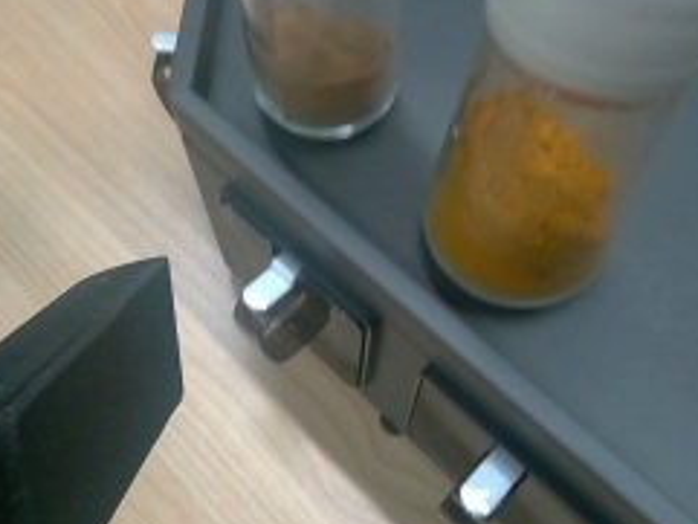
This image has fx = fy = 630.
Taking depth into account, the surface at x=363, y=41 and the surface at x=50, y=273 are 9.4 in apart.
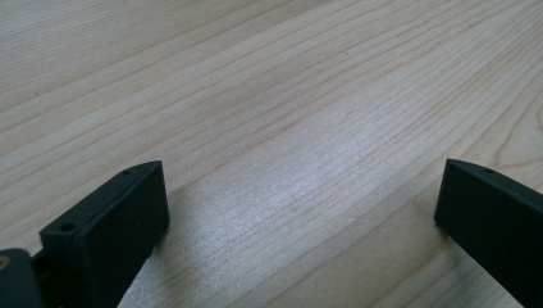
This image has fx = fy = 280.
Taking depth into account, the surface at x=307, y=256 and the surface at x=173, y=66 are 4.3 in apart.
